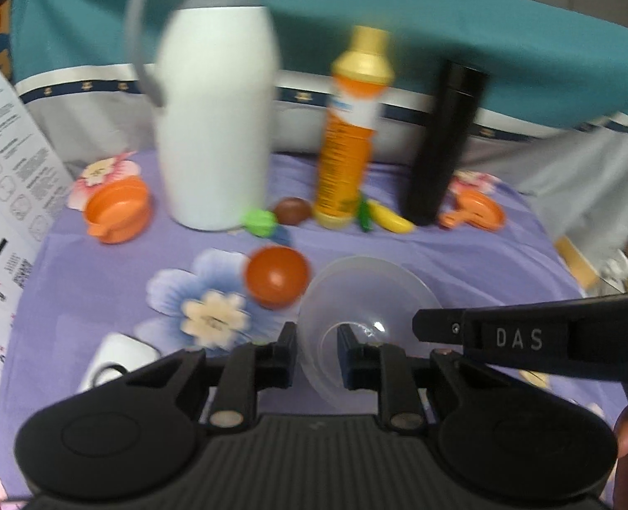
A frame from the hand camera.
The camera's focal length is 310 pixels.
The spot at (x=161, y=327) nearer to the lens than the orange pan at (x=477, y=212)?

Yes.

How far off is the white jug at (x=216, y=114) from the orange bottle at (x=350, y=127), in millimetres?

About 132 mm.

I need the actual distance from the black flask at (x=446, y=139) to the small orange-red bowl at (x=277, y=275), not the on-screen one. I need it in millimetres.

Around 253 mm.

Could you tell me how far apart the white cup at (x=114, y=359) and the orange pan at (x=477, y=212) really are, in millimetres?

approx 532 mm

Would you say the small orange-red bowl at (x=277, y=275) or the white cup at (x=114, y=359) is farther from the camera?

The small orange-red bowl is further.

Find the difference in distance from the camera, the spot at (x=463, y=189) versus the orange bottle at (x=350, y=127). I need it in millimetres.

Close to 191 mm.

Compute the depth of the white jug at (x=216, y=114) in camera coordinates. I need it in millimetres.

261 mm or so.

